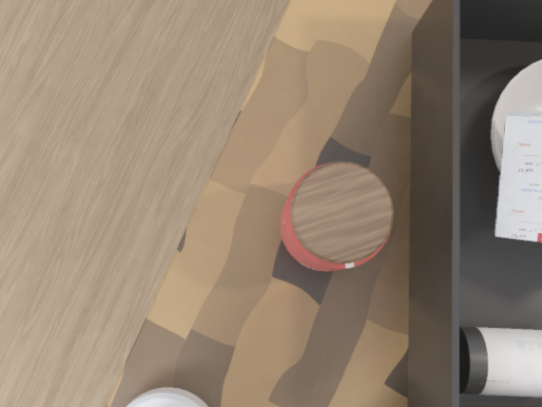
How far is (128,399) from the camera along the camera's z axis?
53.8 cm

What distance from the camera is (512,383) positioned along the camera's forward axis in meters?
0.495

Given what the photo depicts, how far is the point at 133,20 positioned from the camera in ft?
3.996

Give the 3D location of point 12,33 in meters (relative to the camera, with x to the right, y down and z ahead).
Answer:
(-0.525, -0.345, 1.205)

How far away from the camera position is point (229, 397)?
54.1 cm

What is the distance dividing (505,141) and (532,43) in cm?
17.7

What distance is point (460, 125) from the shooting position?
1.900ft

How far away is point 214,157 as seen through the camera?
1.184 meters

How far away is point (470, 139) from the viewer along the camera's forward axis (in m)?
0.578

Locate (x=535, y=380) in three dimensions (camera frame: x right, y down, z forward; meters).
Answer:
(0.219, 0.147, 0.494)

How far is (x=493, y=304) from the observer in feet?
1.825

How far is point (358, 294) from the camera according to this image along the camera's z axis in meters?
0.559

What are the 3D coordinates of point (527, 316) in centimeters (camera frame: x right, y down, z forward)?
(23.8, 10.5, 55.6)
